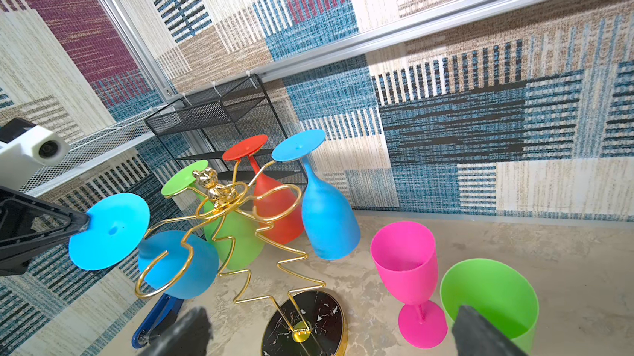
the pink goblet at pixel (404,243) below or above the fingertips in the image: Above.
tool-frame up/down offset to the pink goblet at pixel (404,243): 0.161 meters down.
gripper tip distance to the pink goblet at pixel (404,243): 0.303 meters.
